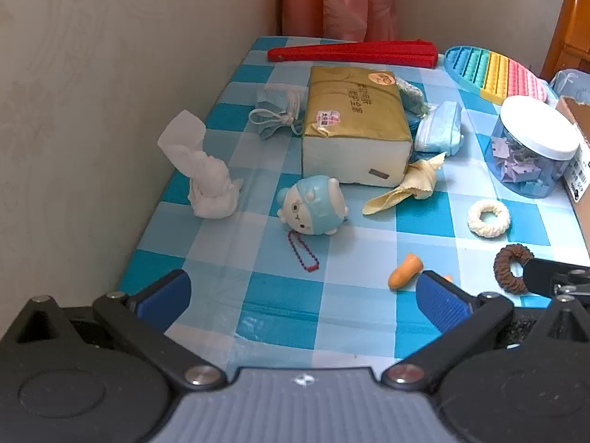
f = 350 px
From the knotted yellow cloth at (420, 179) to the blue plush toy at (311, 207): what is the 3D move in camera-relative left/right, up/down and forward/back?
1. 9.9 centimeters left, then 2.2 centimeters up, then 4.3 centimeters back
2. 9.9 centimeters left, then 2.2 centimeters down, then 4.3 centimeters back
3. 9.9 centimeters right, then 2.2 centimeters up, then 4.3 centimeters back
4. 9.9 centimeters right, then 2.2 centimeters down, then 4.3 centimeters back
2
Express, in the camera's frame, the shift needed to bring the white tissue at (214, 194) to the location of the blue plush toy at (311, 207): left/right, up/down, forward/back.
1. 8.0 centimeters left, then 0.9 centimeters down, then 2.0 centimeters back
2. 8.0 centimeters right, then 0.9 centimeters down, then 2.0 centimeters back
2
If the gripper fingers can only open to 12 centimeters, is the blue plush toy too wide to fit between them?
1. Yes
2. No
2
